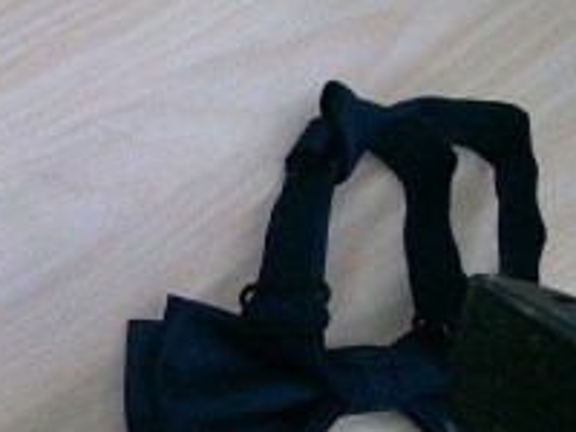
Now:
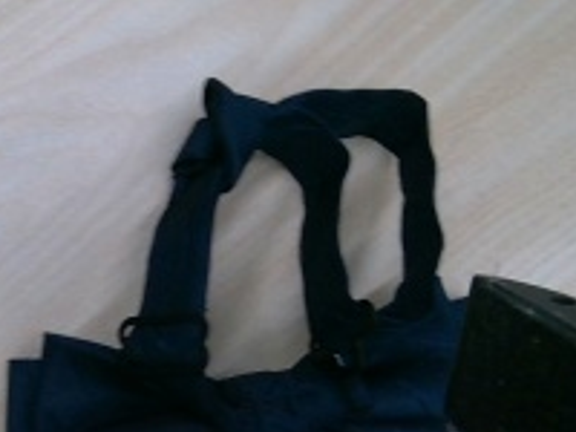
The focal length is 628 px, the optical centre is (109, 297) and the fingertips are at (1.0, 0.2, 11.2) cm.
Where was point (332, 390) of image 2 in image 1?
[434, 363]
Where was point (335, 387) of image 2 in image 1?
[437, 360]
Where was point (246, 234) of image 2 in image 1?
[353, 223]
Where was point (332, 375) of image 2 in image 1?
[435, 349]
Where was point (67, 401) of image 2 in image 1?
[186, 357]
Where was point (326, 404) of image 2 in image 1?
[427, 376]
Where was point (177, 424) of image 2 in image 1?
[288, 384]
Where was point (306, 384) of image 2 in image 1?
[408, 357]
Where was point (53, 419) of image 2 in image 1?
[171, 372]
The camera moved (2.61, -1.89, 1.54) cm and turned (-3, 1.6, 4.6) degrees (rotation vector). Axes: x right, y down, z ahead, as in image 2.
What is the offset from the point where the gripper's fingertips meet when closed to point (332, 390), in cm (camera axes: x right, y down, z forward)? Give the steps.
In image 1: (434, 363)
Lens distortion: small
With the camera's turn undone = (434, 363) rotated by (3, -1.6, -4.6) degrees = (414, 304)
Disparity in y = 304 − 390 = -86 px
Pixels from centre = 304 − 297 = 7 px
Depth = (focal length × move down − pixels from centre × move ahead) ÷ disparity = (628 × (-1.89) − 7 × 1.54) ÷ (-86) = (-1186.92 − 10.78) ÷ (-86) = -1197.7 ÷ (-86) = 13.9 cm
Right of the camera = (x − centre x) × depth ÷ focal length = (332 − 109) × 13.9 ÷ 628 = 4.9 cm
Down from the camera = (y − centre y) × depth ÷ focal length = (390 − 297) × 13.9 ÷ 628 = 2.1 cm
From the fingertips = (right, down, depth) − fingertips = (4.9, 2.1, 13.9) − (1.0, 0.2, 11.2) = (3.9, 1.9, 2.7) cm
Between the fingers? no
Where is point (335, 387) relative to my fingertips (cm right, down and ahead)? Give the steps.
In image 1: (437, 360)
Lens distortion: small
With the camera's turn undone = (437, 360) rotated by (3, -1.6, -4.6) degrees = (417, 301)
Disparity in y = 301 − 387 = -86 px
Pixels from centre = 301 − 297 = 4 px
Depth = (focal length × move down − pixels from centre × move ahead) ÷ disparity = (628 × (-1.89) − 4 × 1.54) ÷ (-86) = (-1186.92 − 6.16) ÷ (-86) = -1193.08 ÷ (-86) = 13.9 cm
Right of the camera = (x − centre x) × depth ÷ focal length = (335 − 109) × 13.9 ÷ 628 = 5.0 cm
Down from the camera = (y − centre y) × depth ÷ focal length = (387 − 297) × 13.9 ÷ 628 = 2.0 cm
From the fingertips = (right, down, depth) − fingertips = (5.0, 2.0, 13.9) − (1.0, 0.2, 11.2) = (4.0, 1.8, 2.7) cm
Between the fingers? no
